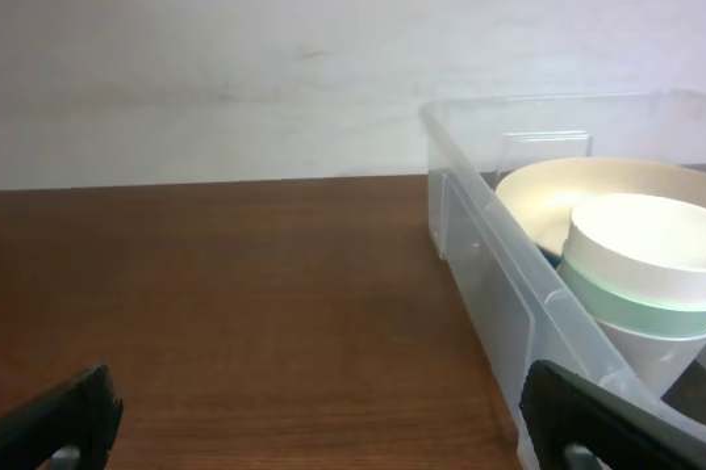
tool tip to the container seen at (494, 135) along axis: 0.38 metres
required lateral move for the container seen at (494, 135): right
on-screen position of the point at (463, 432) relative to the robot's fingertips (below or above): below
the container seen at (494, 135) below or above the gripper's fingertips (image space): above
